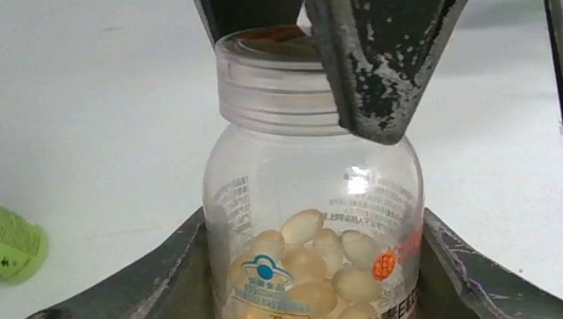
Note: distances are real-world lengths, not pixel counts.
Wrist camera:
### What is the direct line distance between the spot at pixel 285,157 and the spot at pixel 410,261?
~1.4 in

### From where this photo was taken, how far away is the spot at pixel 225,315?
The camera is 4.6 in from the spot at pixel 225,315.

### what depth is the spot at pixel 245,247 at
Maybe 4.2 in.

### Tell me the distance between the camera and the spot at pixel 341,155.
Somewhere near 3.9 in.

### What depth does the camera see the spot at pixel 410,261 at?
Its depth is about 4.3 in.

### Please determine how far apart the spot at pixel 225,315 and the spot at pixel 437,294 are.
roughly 1.8 in

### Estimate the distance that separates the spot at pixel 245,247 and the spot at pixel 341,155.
I'd say 1.1 in.

